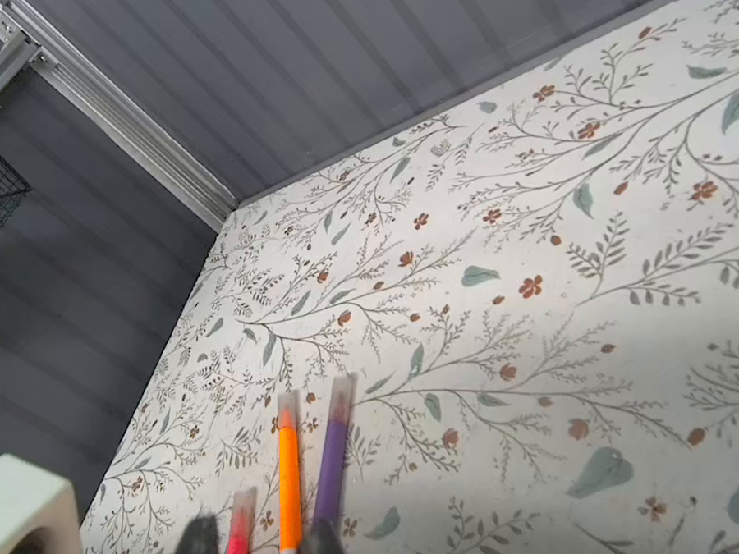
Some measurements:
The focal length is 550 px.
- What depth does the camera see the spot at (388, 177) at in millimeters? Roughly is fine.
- approximately 597 millimeters
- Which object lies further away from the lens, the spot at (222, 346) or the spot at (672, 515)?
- the spot at (222, 346)
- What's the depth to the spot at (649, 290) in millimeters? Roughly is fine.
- approximately 351 millimeters
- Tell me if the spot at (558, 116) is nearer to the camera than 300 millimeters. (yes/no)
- no
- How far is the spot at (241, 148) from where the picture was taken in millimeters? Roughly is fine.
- approximately 794 millimeters
